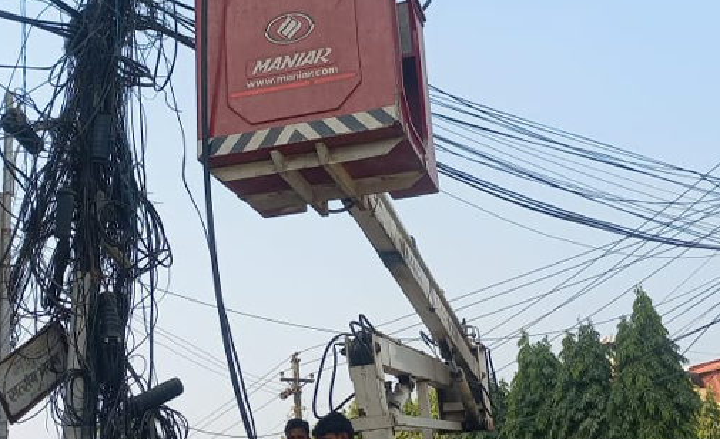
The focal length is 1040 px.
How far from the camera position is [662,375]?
85.6 feet

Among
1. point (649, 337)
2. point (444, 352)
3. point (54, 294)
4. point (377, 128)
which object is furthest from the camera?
point (649, 337)

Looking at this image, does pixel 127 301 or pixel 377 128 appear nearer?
pixel 377 128

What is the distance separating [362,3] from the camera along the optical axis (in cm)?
647

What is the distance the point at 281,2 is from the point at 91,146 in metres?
1.96

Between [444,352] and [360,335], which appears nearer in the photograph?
[360,335]

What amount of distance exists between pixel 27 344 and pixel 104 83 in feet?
6.86

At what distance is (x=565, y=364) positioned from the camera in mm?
27484

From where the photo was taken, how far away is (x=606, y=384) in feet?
88.0

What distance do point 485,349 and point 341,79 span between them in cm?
623

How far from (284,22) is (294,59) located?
0.27 metres

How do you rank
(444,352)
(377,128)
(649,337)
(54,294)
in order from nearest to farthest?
(377,128)
(54,294)
(444,352)
(649,337)

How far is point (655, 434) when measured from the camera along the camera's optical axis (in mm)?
25175

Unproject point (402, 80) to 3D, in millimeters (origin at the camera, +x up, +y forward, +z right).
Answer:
(882, 6579, 268)

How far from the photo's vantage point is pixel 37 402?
6.98 metres

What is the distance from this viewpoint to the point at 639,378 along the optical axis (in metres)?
26.0

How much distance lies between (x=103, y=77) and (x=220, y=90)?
168 cm

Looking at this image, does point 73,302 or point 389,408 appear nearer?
point 73,302

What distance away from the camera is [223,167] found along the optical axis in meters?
6.57

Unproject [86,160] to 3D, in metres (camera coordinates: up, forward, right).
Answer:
(0.44, 7.60, -2.05)

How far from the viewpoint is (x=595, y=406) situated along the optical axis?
2639cm

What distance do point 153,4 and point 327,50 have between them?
2.42m

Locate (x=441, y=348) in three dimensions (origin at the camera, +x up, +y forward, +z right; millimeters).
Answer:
(-1286, 10578, 803)
